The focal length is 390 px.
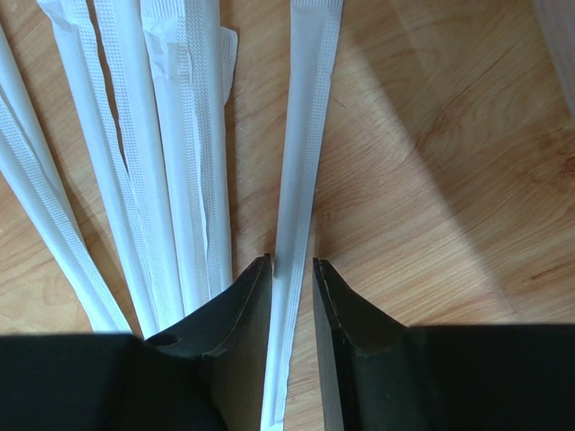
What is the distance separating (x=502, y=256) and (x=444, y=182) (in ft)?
0.14

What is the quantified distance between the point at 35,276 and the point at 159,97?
0.10m

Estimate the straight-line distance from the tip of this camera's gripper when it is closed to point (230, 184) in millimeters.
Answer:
38

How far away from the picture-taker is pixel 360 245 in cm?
14.9

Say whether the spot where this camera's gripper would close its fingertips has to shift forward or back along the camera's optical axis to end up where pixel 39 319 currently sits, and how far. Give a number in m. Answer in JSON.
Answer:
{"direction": "forward", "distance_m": 0.032}

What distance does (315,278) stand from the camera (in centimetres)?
14.8

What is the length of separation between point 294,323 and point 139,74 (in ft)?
0.38

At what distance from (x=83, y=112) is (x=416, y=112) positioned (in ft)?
0.34

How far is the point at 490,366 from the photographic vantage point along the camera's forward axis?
31mm

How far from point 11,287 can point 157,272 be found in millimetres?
73

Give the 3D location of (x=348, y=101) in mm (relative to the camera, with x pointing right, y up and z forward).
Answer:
(19, 35, 119)

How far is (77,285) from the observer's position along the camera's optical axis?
16.3 centimetres

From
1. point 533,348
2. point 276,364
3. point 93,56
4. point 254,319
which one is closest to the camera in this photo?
point 533,348

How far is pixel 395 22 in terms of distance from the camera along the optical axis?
0.11 m

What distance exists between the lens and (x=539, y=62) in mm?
110

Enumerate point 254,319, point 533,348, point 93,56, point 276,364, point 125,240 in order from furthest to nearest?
1. point 276,364
2. point 125,240
3. point 93,56
4. point 254,319
5. point 533,348

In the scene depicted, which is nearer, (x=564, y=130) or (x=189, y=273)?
(x=564, y=130)

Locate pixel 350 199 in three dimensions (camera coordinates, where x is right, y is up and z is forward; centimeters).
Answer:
(2.2, 0.6, 13.8)

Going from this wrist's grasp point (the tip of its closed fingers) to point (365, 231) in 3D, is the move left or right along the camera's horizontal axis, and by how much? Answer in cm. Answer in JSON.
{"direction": "right", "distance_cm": 2.7}

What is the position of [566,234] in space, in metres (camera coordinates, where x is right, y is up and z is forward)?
(0.105, -0.007, 0.142)

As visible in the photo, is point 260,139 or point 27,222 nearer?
point 260,139

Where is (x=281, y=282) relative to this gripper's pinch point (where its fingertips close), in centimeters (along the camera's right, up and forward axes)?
(-0.5, -1.1, 0.7)

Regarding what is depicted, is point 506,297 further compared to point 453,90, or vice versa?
point 506,297

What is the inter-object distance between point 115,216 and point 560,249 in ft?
0.55

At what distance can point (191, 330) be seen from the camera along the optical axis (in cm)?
7.6

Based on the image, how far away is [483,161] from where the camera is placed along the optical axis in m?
0.13

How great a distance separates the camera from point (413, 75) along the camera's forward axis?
114 millimetres
